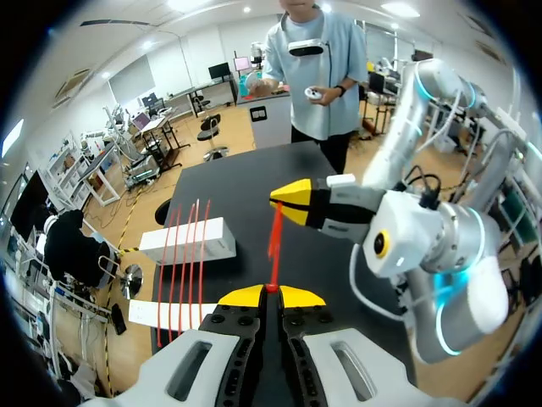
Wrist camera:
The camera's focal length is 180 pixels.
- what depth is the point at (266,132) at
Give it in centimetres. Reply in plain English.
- The camera is separated from the point at (266,132) by 176.5 cm.
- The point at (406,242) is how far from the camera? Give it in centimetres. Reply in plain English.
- The distance between the lens and the point at (406,242) is 12.5 cm.
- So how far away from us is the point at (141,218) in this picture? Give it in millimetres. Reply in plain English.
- In this image, the depth of the point at (141,218) is roughly 1815 mm.
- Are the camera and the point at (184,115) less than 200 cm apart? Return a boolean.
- False
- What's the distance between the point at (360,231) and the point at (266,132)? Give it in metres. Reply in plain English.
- Taking depth into account, the point at (360,231) and the point at (266,132) are 1.782 m apart.
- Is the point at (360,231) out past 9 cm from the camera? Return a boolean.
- True
